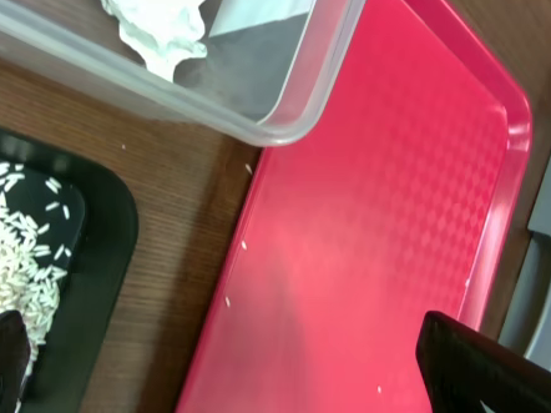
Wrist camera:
Operator: Determine how far the end effector tips are from the red tray @ column 370, row 236. In cm, please. Just the number.
Robot: 22.4
Operator: Determine how far the end effector tips are from the black tray @ column 102, row 255. In cm, please. Just the number.
Robot: 8.7
